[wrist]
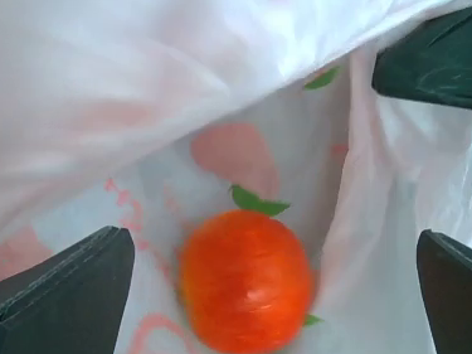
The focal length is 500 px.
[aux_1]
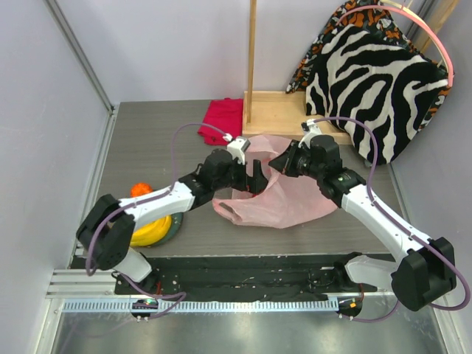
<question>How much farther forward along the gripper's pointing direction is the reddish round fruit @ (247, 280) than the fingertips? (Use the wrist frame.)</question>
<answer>Approx. 1.5in</answer>
